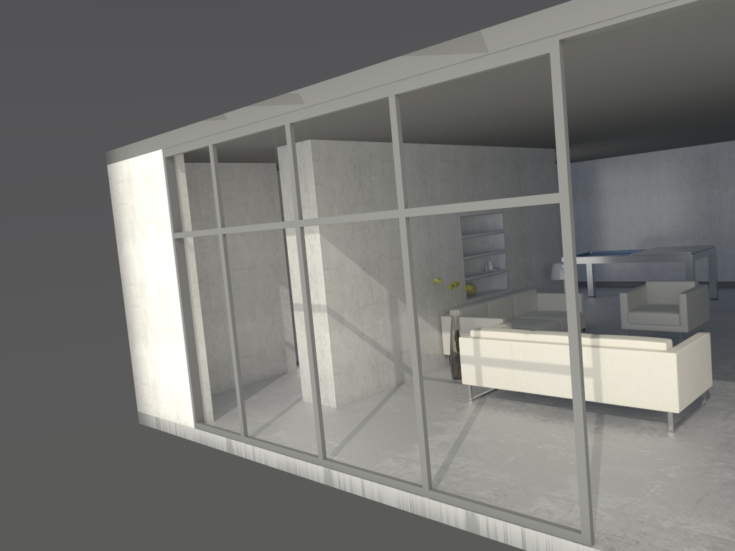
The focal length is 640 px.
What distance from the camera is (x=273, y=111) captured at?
4.43 m

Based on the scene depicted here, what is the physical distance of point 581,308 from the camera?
785cm

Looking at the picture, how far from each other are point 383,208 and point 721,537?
419cm

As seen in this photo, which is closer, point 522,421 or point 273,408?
point 522,421

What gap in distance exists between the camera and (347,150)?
20.1ft

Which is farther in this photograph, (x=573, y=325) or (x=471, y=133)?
(x=471, y=133)

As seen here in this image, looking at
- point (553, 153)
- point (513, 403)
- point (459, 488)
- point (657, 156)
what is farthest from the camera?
point (657, 156)

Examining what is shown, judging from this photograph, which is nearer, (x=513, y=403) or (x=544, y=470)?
(x=544, y=470)

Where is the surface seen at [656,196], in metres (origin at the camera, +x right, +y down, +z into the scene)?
(5.29, -1.44, 11.66)

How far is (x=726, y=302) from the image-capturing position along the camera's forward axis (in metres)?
9.64

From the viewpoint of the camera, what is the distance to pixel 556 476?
13.2ft

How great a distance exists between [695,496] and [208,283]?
4.99 meters

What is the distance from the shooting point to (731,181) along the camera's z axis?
35.4ft

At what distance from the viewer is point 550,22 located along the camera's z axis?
9.76 ft

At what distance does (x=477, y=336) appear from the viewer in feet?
18.8

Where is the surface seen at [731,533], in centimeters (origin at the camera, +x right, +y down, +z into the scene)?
(182, 129, 318)

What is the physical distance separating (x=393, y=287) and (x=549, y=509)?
329cm

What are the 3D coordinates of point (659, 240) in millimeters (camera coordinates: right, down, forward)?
(5379, -640, 11705)

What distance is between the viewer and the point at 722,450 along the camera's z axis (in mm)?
4207

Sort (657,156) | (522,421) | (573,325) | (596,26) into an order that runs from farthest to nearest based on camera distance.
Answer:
(657,156) → (522,421) → (573,325) → (596,26)

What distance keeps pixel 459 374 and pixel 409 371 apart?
0.54m

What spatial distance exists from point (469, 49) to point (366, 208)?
3.09 m

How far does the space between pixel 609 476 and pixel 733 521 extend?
77 centimetres
